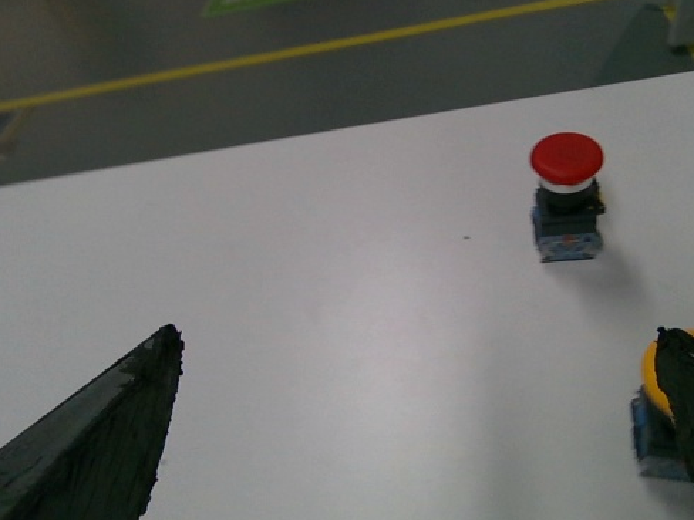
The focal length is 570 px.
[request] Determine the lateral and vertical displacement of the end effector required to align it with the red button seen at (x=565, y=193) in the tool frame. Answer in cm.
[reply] Move the gripper 9.9 centimeters right and 7.0 centimeters down.
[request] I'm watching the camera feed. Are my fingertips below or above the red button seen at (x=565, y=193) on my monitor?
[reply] The fingertips appear below the red button seen at (x=565, y=193) in the shot.
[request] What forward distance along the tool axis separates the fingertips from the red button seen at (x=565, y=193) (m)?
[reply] Close to 0.191 meters.
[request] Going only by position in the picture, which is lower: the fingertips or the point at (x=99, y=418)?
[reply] The point at (x=99, y=418) is lower in the picture.
